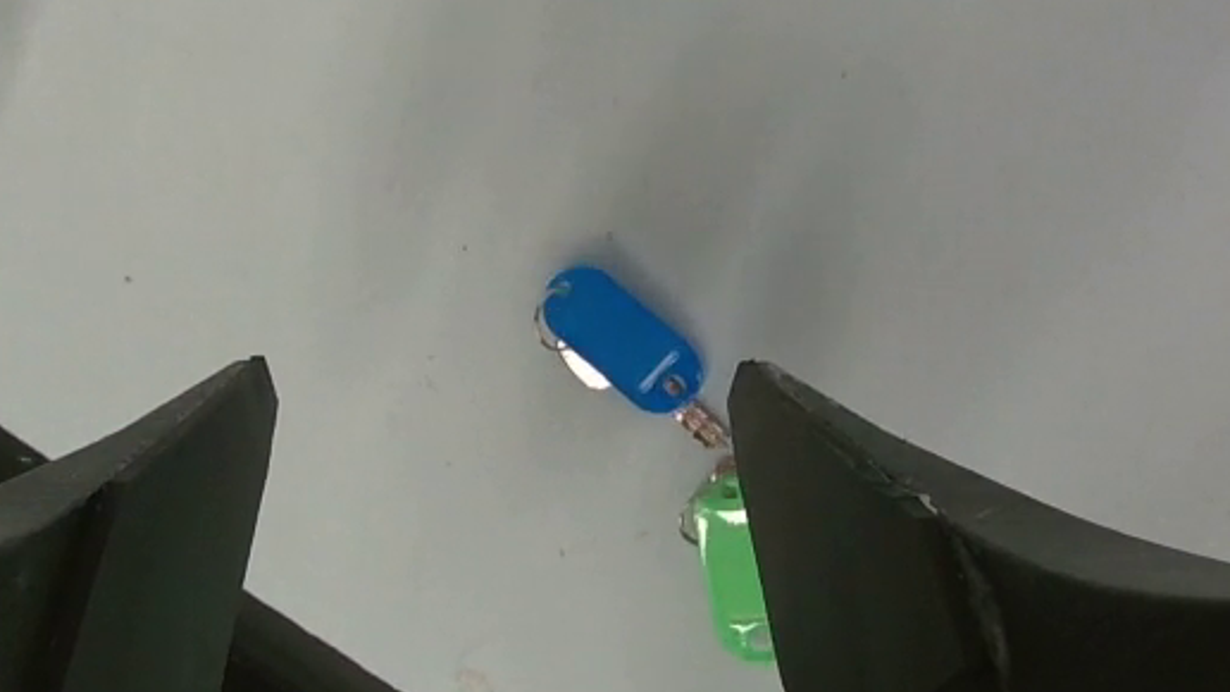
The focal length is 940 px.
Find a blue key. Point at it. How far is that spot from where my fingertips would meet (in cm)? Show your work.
Where the fingertips would meet: pixel (501, 380), depth ≈ 14.9 cm
Blue key: pixel (589, 316), depth ≈ 25.0 cm
Ahead = object depth - fingertip depth = 25.0 - 14.9 = 10.1 cm
Right of the fingertips ≈ 2.3 cm
Down from the fingertips ≈ -0.6 cm
Distance = sqrt(ahead^2 + right^2 + down^2) = sqrt(10.1^2 + 2.3^2 + (-0.6)^2) = 10.4 cm
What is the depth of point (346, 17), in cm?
27.1
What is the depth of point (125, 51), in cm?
29.1
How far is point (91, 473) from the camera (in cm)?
9.7
